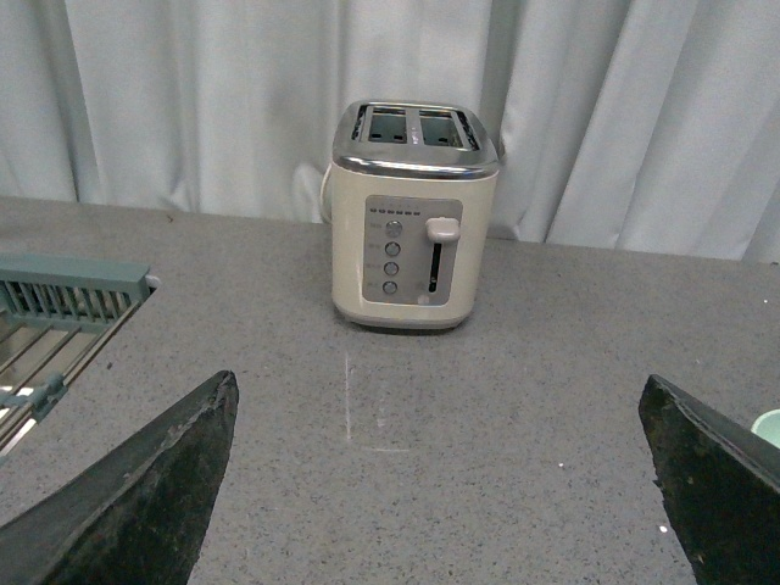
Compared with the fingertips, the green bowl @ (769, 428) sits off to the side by 27 cm to the right.
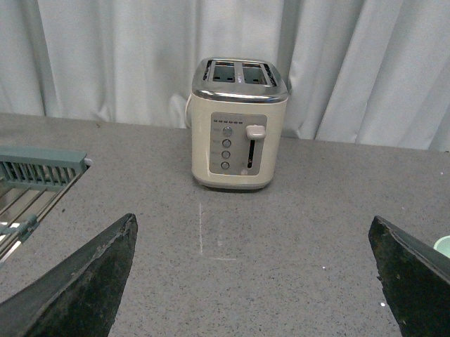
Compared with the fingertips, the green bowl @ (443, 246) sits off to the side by 27 cm to the right.
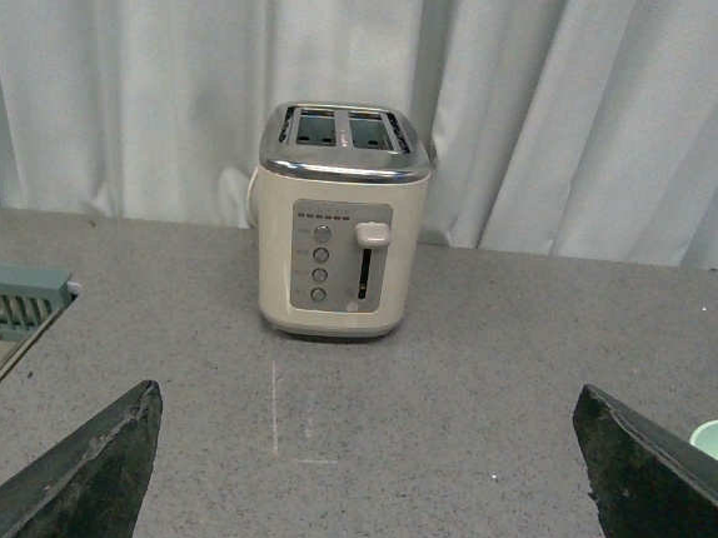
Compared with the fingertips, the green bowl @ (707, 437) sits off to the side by 27 cm to the right.
